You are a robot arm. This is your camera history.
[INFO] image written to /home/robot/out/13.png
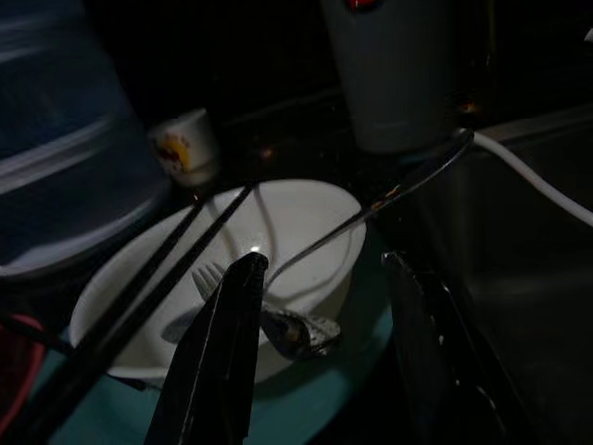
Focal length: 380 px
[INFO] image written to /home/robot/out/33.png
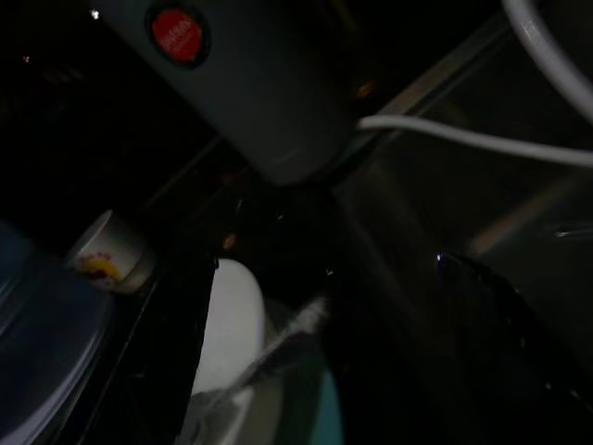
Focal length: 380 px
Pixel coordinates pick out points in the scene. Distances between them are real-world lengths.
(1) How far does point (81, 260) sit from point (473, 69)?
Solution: Roughly 17.0 inches in a straight line.
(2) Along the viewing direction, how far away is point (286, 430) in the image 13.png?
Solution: Depth: 5.9 inches.
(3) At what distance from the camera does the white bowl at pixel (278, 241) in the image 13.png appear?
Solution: It's about 9.3 inches away.
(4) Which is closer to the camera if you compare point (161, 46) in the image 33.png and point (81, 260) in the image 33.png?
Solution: point (161, 46) in the image 33.png
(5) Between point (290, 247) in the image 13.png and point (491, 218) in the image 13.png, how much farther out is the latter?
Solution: By about 6.3 inches.
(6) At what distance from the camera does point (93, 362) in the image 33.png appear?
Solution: The depth is 14.2 inches.
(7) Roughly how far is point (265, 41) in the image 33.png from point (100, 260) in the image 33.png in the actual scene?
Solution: My estimate is 11.1 inches.
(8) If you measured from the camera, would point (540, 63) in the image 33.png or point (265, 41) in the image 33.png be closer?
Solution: Point (540, 63) in the image 33.png is closest.
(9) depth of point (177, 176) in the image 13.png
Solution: It's roughly 18.4 inches from the lens.
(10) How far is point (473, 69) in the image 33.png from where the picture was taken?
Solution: Depth: 13.2 inches.
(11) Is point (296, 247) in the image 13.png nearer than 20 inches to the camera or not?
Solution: yep
